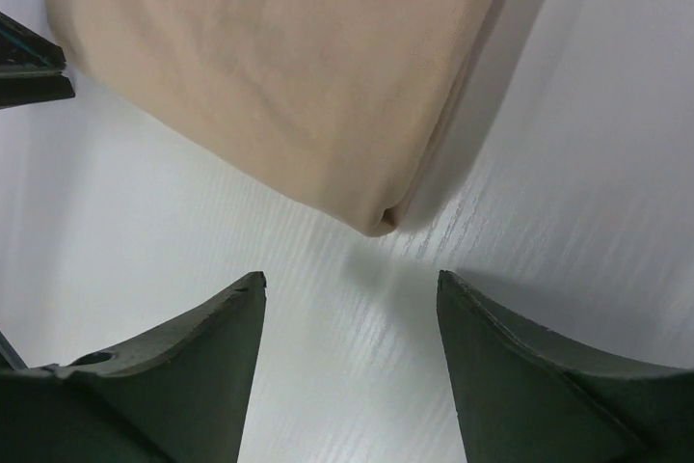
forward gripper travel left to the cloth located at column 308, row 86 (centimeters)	7
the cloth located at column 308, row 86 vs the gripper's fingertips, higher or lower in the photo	higher
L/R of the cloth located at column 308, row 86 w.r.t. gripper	left
